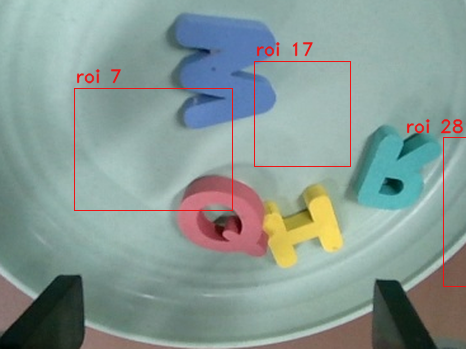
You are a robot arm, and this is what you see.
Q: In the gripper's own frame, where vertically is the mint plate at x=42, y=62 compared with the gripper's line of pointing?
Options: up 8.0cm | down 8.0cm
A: up 8.0cm
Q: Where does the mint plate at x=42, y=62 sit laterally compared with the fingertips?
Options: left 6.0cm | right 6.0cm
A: left 6.0cm
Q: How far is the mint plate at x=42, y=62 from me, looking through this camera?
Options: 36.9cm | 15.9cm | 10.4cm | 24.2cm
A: 15.9cm
